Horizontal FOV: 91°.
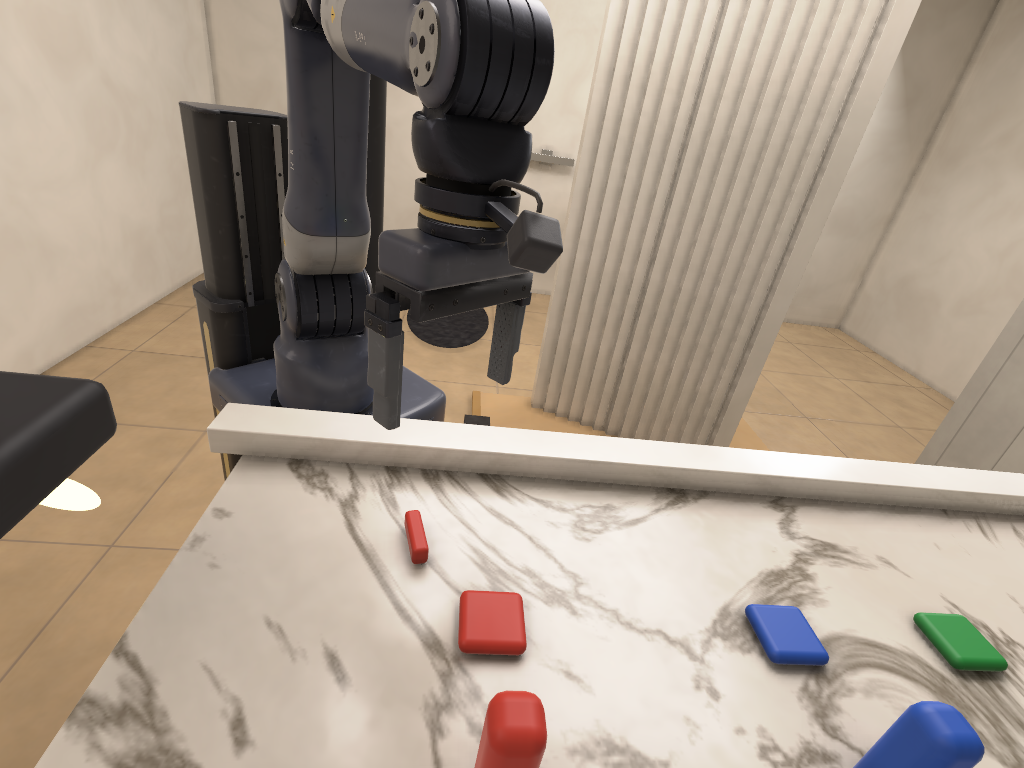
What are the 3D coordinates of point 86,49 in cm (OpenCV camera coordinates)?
(-191.3, -150.4, 227.1)

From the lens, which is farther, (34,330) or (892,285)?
(892,285)

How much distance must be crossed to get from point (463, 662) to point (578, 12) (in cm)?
393.5

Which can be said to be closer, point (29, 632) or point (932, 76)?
point (29, 632)

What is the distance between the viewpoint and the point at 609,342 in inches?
87.45

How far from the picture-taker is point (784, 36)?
1.576 meters

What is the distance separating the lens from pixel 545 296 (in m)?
4.148

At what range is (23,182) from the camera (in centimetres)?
201.8

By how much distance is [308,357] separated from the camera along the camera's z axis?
704 mm

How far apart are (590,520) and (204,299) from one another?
69.3 cm

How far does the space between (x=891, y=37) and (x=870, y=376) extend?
9.121 feet

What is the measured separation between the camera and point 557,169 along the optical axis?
12.218ft

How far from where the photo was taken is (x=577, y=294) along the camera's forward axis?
2200 millimetres

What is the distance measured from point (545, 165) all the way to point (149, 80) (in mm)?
2411

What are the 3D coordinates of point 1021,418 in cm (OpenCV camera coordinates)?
(199.0, 13.5, 197.2)

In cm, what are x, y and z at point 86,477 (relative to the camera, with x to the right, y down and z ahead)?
(-145.0, 31.9, 172.1)

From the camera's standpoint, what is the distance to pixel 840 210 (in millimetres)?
4045

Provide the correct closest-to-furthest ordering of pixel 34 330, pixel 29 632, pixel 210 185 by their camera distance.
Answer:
pixel 210 185, pixel 29 632, pixel 34 330

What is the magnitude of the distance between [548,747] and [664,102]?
77.58 inches

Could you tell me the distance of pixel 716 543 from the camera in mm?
500

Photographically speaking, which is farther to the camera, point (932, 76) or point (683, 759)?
point (932, 76)

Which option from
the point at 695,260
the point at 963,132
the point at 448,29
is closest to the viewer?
the point at 448,29

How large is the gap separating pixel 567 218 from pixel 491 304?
1.851 m
